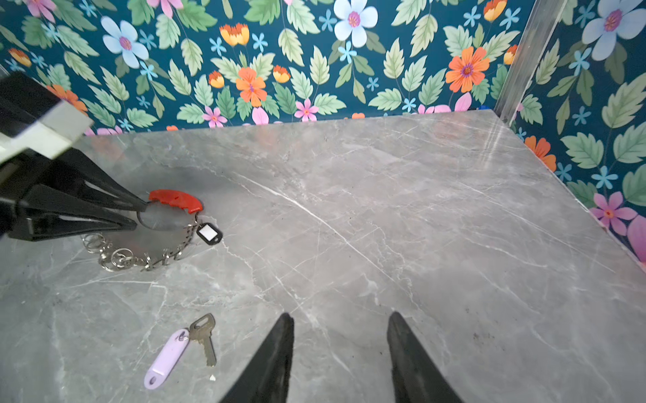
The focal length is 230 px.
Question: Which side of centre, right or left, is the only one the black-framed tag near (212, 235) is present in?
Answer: left

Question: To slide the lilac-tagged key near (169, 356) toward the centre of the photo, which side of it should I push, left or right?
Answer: left

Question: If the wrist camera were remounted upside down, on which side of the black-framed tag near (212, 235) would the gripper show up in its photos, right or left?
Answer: left

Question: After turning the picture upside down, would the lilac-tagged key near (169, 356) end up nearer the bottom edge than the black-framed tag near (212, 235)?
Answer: no

